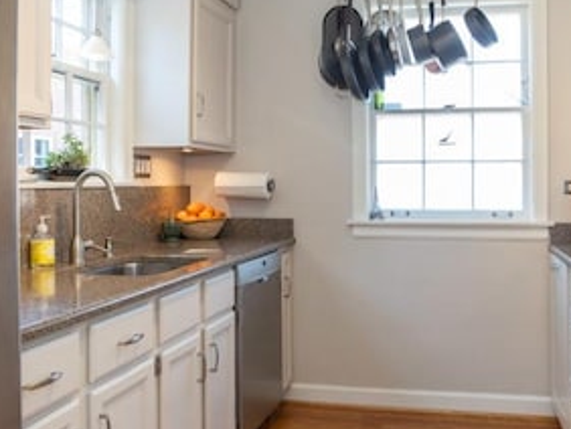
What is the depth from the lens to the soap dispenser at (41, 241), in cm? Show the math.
Opposite edges: (41, 215), (41, 267)
True size parallel to the image plane ≈ 18.6 cm
Size in pixels = 267 − 215 = 52 px
Focal length ≈ 610 px
Distance from the camera = focal length × true size / size in pixels = 610 × 18.6 / 52 = 218.2 cm
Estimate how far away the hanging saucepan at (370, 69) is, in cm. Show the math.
Opposite edges: (363, 35), (384, 90)
True size parallel to the image plane ≈ 29.4 cm
Size in pixels = √((384 − 363)² + (90 − 35)²) = 59 px
Distance from the camera = focal length × true size / size in pixels = 610 × 29.4 / 59 = 304.0 cm
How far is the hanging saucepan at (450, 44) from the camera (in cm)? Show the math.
Opposite edges: (434, 24), (457, 63)
True size parallel to the image plane ≈ 22.5 cm
Size in pixels = √((457 − 434)² + (63 − 24)²) = 45 px
Distance from the camera = focal length × true size / size in pixels = 610 × 22.5 / 45 = 305.0 cm
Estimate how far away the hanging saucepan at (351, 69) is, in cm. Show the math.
Opposite edges: (342, 39), (360, 100)
True size parallel to the image plane ≈ 32.4 cm
Size in pixels = √((360 − 342)² + (100 − 39)²) = 64 px
Distance from the camera = focal length × true size / size in pixels = 610 × 32.4 / 64 = 308.8 cm
